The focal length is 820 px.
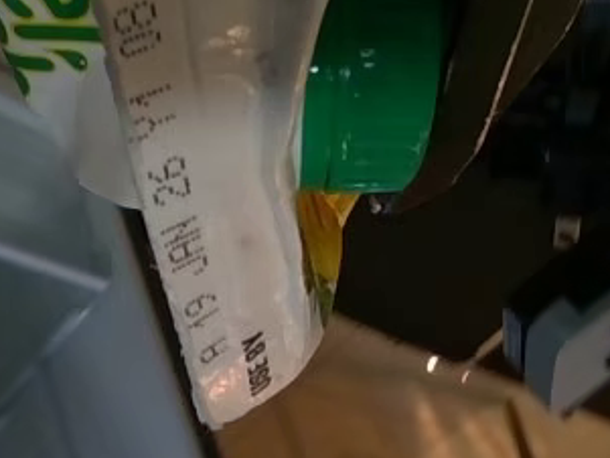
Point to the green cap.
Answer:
[373, 49]

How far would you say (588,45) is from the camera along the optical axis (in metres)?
0.283

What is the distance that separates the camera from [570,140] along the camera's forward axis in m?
0.276

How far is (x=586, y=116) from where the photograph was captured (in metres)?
0.275

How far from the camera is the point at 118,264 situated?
1.575 feet

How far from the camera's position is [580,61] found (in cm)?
28.0
